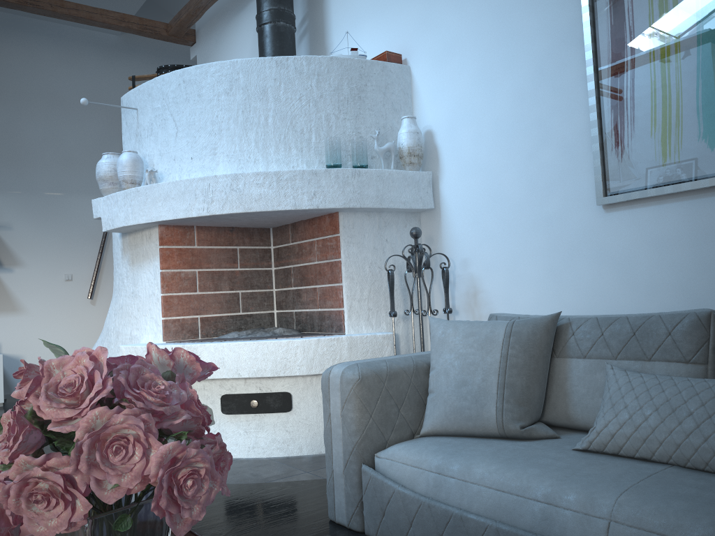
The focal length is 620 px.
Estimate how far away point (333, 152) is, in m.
3.492
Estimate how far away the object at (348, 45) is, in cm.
386.5
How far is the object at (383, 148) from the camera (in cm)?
365.0
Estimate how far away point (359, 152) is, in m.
3.549
